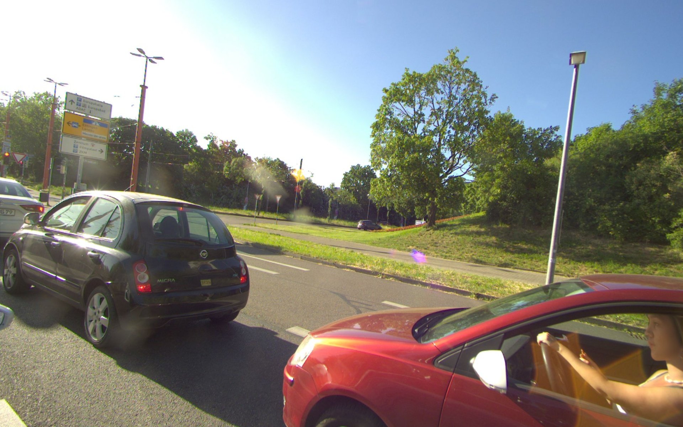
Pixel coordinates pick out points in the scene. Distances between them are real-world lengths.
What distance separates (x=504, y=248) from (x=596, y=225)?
4.73 meters

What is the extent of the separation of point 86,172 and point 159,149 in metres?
12.7

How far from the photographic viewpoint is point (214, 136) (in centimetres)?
7547

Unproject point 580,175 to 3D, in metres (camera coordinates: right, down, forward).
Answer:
(12.73, -2.44, 18.86)

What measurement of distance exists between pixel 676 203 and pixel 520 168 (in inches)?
272

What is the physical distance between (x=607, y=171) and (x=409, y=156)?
11108 millimetres

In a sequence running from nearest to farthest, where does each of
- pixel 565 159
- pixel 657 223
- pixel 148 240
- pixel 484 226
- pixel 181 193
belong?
pixel 148 240 < pixel 565 159 < pixel 657 223 < pixel 484 226 < pixel 181 193

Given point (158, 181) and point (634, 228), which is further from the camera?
point (158, 181)

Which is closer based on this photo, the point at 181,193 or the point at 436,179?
the point at 436,179

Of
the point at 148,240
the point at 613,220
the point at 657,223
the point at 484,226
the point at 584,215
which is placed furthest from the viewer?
the point at 484,226

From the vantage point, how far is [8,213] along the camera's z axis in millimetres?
7119

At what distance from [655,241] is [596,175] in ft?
14.7

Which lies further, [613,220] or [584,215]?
[584,215]

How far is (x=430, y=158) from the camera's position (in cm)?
2186

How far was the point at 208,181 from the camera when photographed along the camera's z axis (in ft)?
239

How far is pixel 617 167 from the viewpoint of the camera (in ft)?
63.0

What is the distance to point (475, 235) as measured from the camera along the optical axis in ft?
67.4

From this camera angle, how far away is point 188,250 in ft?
12.1

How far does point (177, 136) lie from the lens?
72836 mm

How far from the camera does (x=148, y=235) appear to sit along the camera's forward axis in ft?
11.6

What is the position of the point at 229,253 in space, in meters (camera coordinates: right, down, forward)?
(-1.37, 0.35, 4.24)

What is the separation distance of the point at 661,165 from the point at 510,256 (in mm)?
8288

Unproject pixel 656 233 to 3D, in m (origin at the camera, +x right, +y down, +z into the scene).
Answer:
(14.30, 0.48, 16.02)
